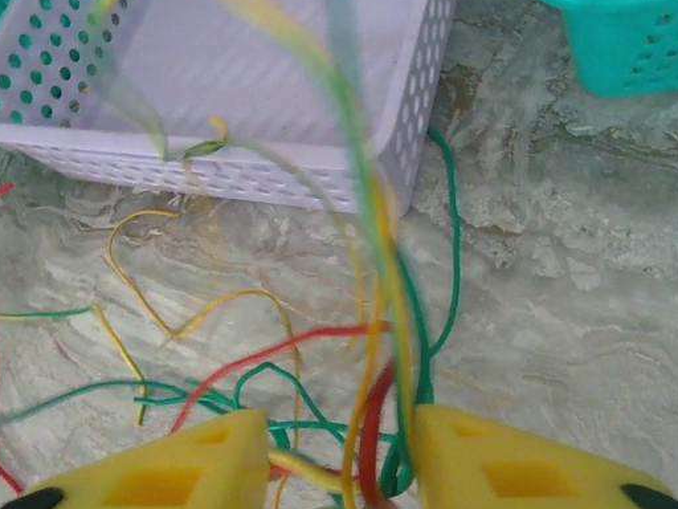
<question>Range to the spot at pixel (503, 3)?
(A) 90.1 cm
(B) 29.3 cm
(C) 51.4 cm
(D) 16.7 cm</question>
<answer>(B)</answer>
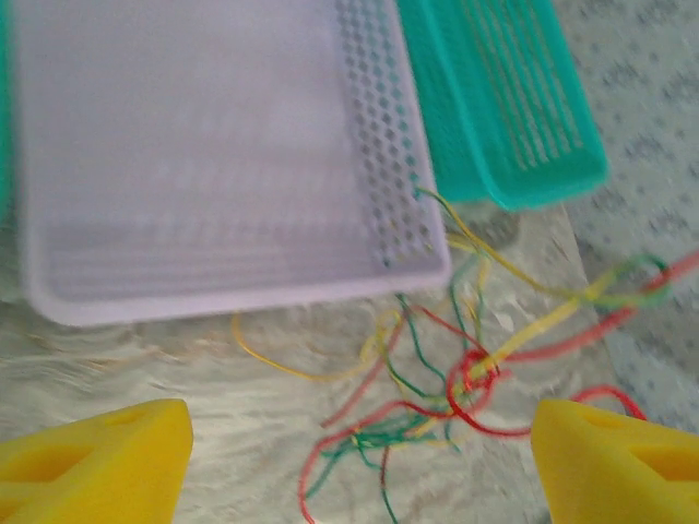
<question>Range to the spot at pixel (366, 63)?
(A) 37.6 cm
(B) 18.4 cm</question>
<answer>(A)</answer>
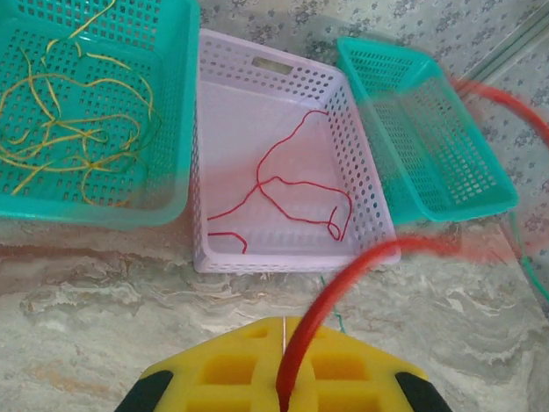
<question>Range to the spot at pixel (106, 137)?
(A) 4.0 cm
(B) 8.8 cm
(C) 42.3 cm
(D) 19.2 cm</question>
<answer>(C)</answer>
